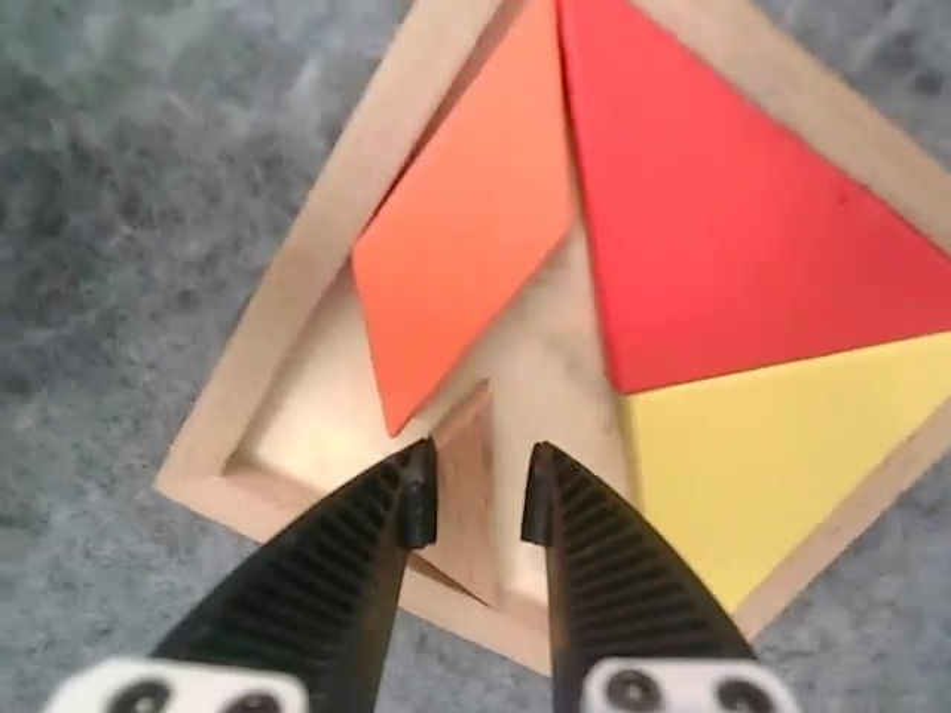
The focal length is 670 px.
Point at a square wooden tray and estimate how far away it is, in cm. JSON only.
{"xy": [283, 327], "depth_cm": 11.4}
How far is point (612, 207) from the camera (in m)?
0.105
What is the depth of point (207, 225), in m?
0.115
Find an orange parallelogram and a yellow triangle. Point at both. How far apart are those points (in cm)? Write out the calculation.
Orange parallelogram: pixel (467, 253), depth: about 10.8 cm
Yellow triangle: pixel (760, 459), depth: about 12.4 cm
Difference across the image: about 6.4 cm
Depth difference = 12.4 - 10.8 = 1.6 cm
Total distance = sqrt(difference across the image^2 + depth difference^2) = sqrt(6.4^2 + 1.6^2) = 6.6 cm
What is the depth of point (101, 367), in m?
0.124
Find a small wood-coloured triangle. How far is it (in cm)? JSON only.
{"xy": [464, 513], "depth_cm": 12.7}
